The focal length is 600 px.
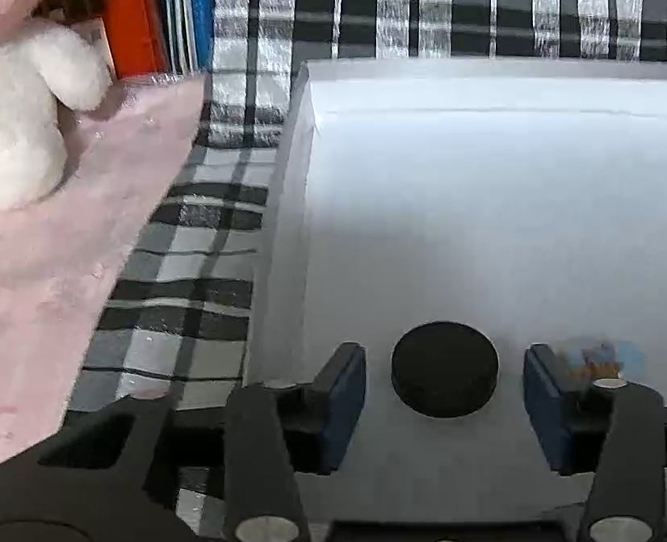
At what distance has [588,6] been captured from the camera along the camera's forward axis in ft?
0.95

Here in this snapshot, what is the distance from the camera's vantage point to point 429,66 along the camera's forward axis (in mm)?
286

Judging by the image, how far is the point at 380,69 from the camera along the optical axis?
0.947 feet

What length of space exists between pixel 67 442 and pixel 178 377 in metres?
0.12

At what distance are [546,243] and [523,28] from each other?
13.7 centimetres

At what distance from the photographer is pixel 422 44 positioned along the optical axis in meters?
0.31

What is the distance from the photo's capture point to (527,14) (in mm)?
291

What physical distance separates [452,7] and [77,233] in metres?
0.22

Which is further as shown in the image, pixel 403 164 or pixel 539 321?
pixel 403 164

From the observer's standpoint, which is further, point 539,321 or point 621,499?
point 539,321

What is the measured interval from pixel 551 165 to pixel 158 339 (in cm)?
18.7

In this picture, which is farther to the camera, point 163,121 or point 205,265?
point 163,121

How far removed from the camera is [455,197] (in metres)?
0.25

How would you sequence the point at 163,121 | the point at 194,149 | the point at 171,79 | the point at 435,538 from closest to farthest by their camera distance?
the point at 435,538 < the point at 194,149 < the point at 163,121 < the point at 171,79

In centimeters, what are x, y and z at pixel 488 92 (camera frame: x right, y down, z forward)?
(7.8, -9.1, 29.2)

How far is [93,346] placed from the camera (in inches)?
8.16

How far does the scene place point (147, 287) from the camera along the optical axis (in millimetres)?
229

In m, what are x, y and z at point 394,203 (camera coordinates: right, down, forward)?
(0.026, -0.028, 0.253)

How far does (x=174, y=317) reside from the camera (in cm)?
21.7

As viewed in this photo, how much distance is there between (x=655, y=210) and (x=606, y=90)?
0.283ft

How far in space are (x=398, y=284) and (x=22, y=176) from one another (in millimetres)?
199

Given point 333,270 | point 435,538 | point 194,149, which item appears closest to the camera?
point 435,538

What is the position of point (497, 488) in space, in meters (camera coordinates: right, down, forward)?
(0.044, 0.063, 0.160)
